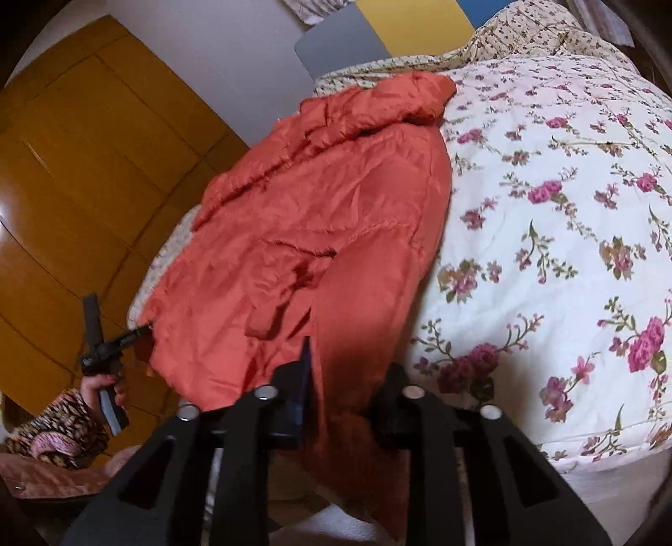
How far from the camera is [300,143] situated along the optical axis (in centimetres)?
32.0

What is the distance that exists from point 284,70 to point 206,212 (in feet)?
4.504

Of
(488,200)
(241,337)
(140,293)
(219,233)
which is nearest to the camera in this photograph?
(488,200)

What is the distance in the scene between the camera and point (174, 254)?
75.2cm

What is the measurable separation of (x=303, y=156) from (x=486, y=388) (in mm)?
327

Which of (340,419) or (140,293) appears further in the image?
(140,293)

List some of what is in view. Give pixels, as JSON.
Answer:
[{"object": "patterned sleeve", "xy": [63, 429]}]

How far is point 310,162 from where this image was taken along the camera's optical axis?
29.1cm

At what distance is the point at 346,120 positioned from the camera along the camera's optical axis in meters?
0.273

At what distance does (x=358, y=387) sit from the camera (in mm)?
88

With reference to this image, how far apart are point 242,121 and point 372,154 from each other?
74.55 inches

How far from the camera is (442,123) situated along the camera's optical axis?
0.822 feet

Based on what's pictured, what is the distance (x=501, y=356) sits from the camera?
10.0 cm

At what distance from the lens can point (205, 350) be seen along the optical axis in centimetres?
19.9

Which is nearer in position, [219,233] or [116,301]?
[219,233]

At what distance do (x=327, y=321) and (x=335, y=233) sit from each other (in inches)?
3.87

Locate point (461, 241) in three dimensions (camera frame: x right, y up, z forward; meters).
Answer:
(0.080, 0.025, 0.149)

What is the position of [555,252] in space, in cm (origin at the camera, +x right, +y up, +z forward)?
(12.2, 1.6, 10.4)
